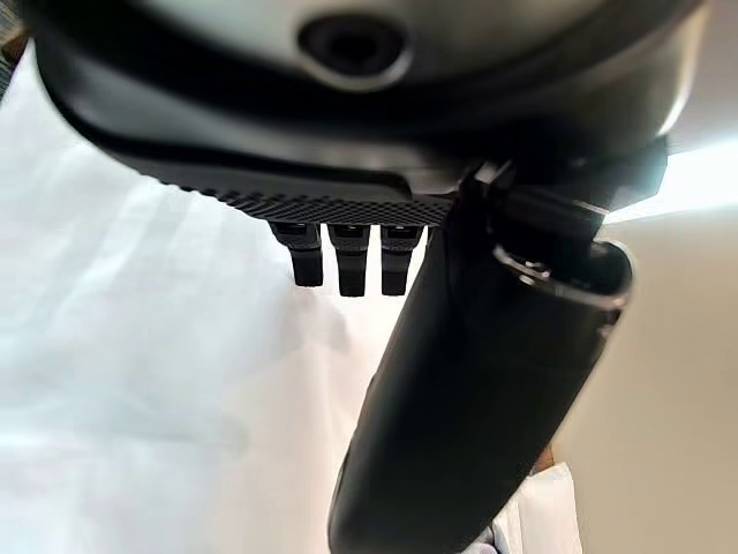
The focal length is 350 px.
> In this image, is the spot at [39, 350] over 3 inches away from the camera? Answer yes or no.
Yes.
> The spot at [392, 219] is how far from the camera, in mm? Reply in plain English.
The range from the camera to the spot at [392, 219] is 82 millimetres.
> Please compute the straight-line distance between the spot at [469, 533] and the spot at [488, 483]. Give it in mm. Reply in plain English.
The distance of the spot at [469, 533] from the spot at [488, 483] is about 18 millimetres.
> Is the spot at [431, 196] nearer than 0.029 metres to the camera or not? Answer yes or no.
No.
